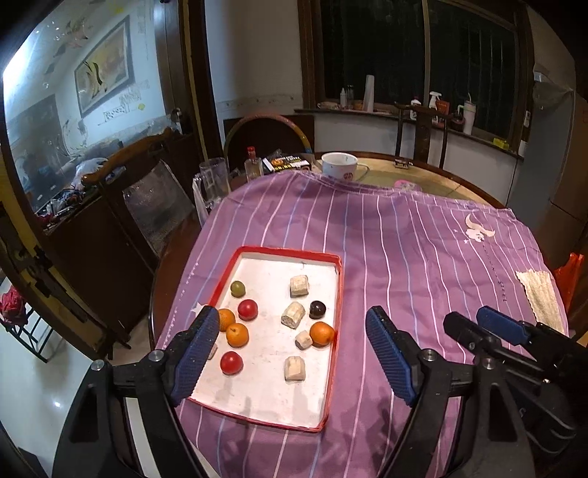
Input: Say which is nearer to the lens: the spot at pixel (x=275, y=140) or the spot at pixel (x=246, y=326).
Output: the spot at pixel (x=246, y=326)
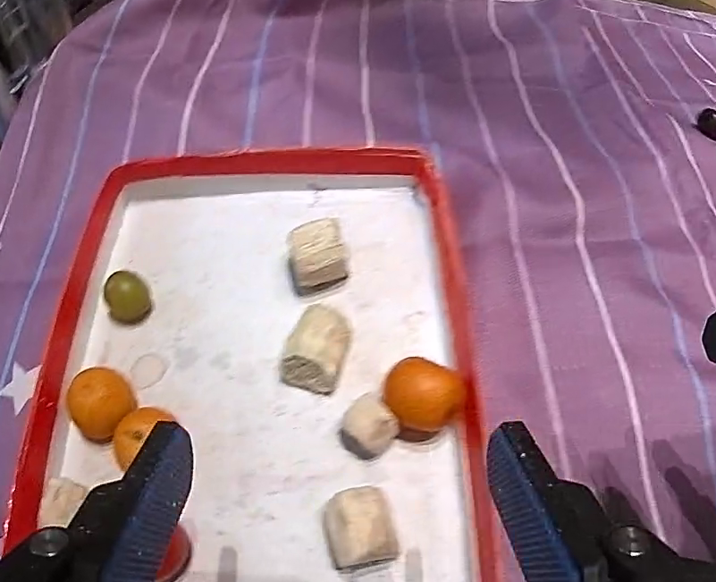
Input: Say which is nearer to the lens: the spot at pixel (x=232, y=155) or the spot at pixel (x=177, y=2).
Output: the spot at pixel (x=232, y=155)
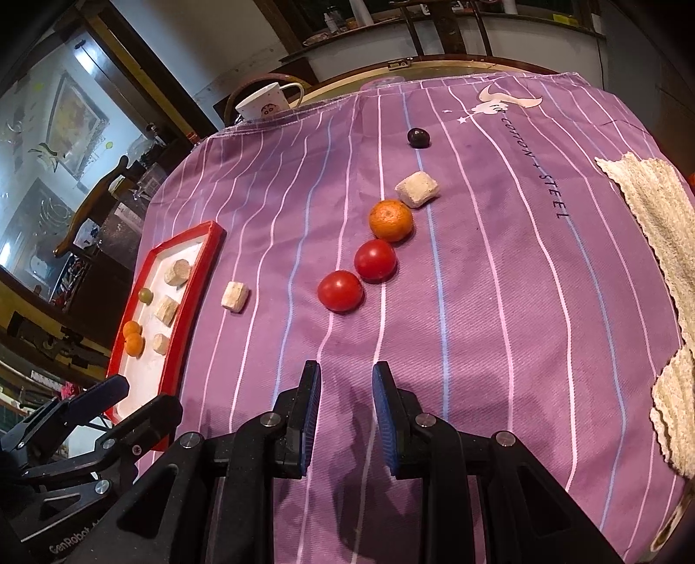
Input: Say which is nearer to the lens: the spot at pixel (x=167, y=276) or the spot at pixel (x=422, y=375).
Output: the spot at pixel (x=422, y=375)
